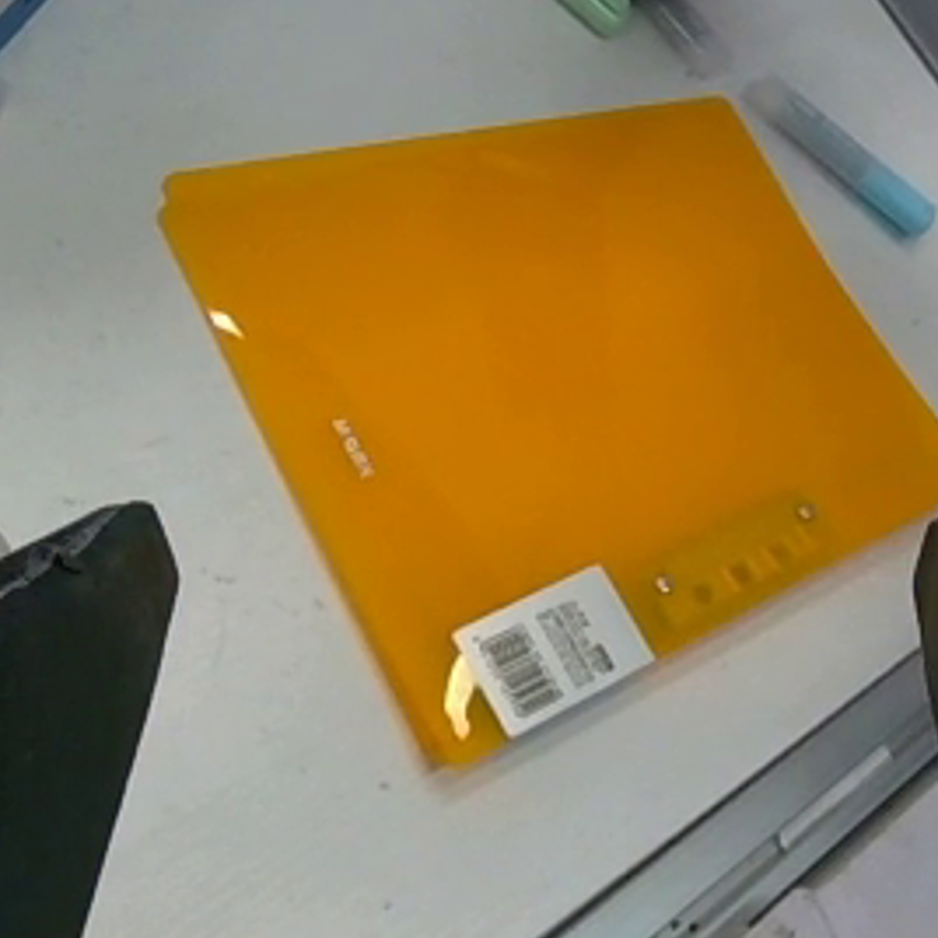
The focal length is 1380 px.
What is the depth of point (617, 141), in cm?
65.9
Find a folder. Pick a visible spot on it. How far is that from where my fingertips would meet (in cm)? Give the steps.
Where the fingertips would meet: at (536, 539), depth ~ 14.9 cm
Folder: at (568, 390), depth ~ 57.0 cm
Ahead = object depth - fingertip depth = 57.0 - 14.9 = 42.1 cm
Right of the fingertips ~ -0.2 cm
Down from the fingertips ~ -1.4 cm
Straight-line distance = sqrt(ahead**2 + right**2 + down**2) = sqrt(42.1**2 + (-0.2)**2 + (-1.4)**2) = 42.1 cm
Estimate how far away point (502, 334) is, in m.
0.568
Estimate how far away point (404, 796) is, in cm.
45.9
